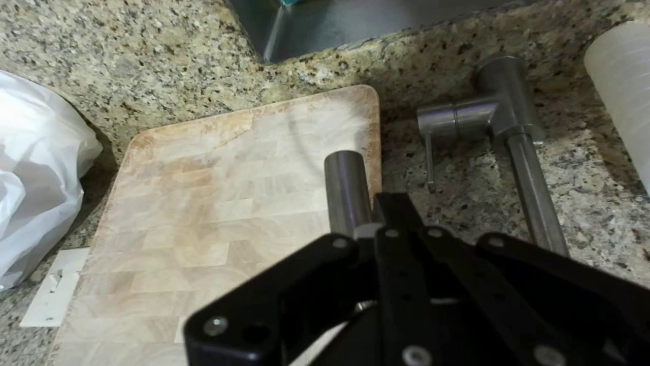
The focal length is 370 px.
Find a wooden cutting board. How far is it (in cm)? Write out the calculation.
Position in the image: (217, 204)
Endpoints: (53, 346), (341, 89)
Span in pixels = √((341 − 53)² + (346 − 89)²) = 386 px
Actual span ≈ 43.8 cm
Depth = focal length × actual span / span in pixels = 370 × 43.8 / 386 = 42.0 cm
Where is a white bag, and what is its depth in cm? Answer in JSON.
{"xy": [51, 148], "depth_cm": 49.5}
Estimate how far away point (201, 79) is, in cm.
47.1
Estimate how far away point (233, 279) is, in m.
0.377
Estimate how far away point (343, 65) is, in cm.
43.5
